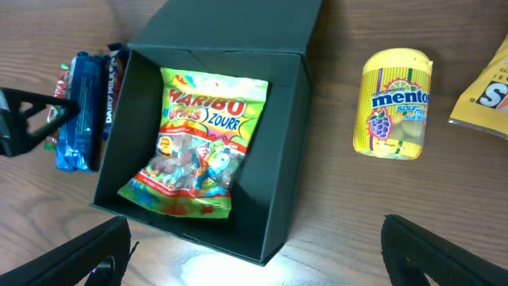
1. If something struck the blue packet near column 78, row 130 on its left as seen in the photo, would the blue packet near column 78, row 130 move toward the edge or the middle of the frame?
The middle.
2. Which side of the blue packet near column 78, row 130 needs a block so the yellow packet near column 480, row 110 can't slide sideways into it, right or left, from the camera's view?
Right.
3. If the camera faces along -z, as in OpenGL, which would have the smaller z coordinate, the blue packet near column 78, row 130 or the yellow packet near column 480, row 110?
The blue packet.
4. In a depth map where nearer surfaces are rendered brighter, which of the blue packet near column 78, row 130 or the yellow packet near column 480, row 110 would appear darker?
The blue packet.
